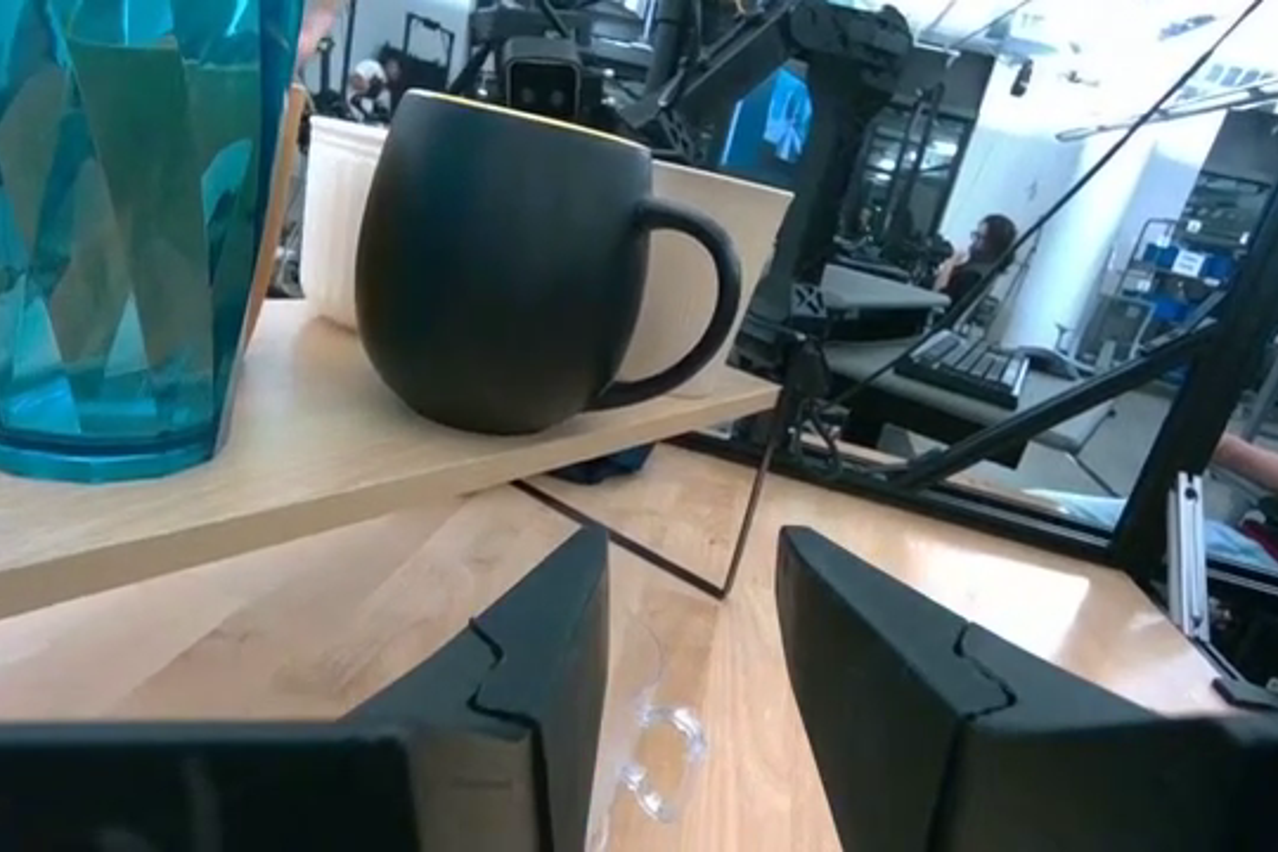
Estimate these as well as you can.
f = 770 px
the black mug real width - 5.1 in
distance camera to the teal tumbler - 6.5 in
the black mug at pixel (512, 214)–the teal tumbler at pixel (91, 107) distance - 4.2 in
